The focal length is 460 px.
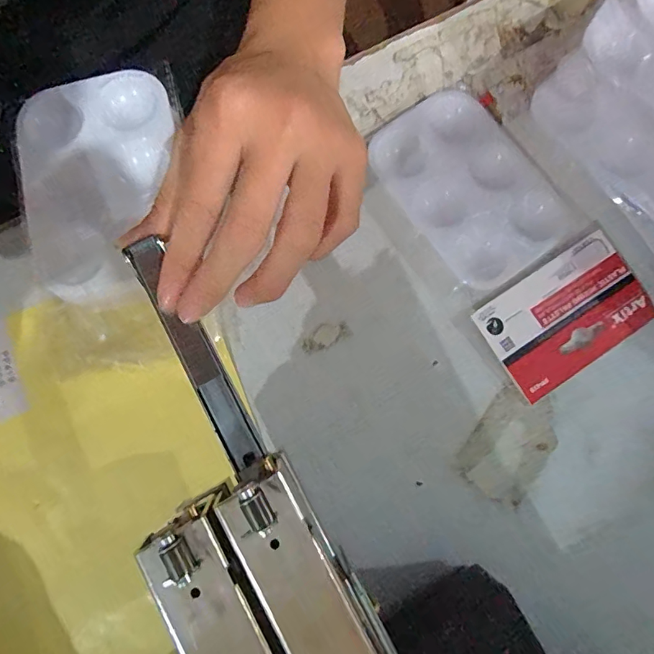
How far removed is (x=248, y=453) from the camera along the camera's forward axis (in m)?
0.187

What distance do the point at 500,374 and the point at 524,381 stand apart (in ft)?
0.047

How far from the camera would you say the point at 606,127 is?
0.270m

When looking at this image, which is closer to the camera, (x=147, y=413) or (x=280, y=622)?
(x=280, y=622)

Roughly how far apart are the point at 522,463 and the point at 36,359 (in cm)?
29.2

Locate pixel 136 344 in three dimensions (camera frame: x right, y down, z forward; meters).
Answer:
(-0.114, 0.010, 0.268)

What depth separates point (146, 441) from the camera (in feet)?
0.876

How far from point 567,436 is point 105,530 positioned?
0.892 ft

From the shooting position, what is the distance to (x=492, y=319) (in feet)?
0.922

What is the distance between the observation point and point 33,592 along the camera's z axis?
24.9 cm

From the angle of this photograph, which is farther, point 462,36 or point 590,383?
point 462,36

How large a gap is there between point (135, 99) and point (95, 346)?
0.145 metres

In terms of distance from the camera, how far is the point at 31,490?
25.6cm

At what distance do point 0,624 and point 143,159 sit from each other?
0.857ft

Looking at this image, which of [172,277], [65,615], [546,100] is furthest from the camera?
[546,100]

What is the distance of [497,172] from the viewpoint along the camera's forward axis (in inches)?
11.45

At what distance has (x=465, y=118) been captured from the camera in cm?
29.6

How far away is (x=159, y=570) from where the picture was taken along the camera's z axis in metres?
0.149

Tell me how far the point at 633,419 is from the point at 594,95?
0.191m

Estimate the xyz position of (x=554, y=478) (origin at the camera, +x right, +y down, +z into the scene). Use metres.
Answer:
(0.132, 0.088, 0.278)

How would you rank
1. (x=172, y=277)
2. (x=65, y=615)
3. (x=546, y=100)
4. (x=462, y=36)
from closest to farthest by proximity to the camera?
(x=172, y=277)
(x=65, y=615)
(x=546, y=100)
(x=462, y=36)

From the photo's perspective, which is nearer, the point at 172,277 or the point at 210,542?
the point at 210,542

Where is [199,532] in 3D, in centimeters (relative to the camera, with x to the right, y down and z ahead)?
(-4.2, 6.7, 15.2)
